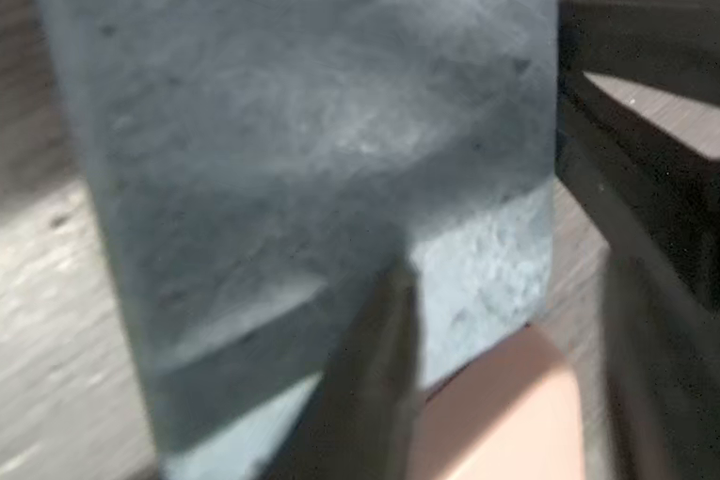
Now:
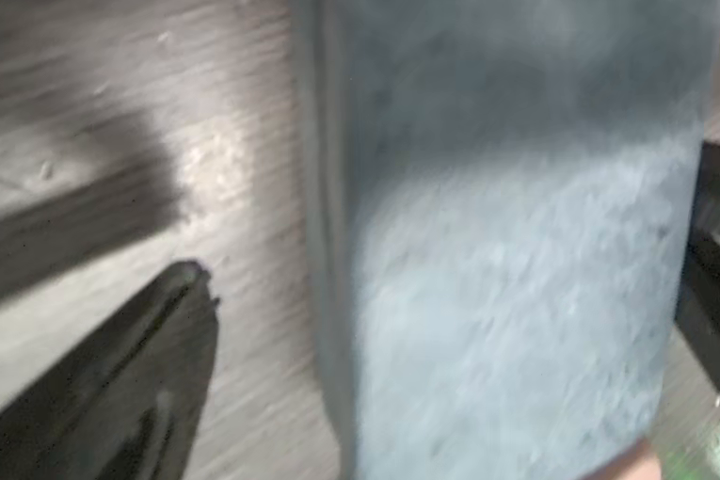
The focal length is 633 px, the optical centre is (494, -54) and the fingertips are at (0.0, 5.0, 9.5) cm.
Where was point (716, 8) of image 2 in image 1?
out of view
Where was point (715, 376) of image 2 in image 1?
[612, 238]
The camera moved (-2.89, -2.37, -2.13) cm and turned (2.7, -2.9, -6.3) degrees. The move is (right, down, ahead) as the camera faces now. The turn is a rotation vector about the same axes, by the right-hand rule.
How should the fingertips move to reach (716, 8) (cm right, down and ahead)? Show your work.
In image 1: out of view, so can't triangulate
Depth ≈ 10.5 cm
Right of the camera = (x − centre x) × depth ÷ focal length = (716 − 494) × 10.5 ÷ 633 = 3.7 cm
Down from the camera = (y − centre y) × depth ÷ focal length = (8 − (-54)) × 10.5 ÷ 633 = 1.0 cm
Offset = (right, down, depth) − fingertips = (3.7, 1.0, 10.5) − (0.0, 5.0, 9.5) = (3.7, -4.0, 1.0) cm
Between the fingers? no
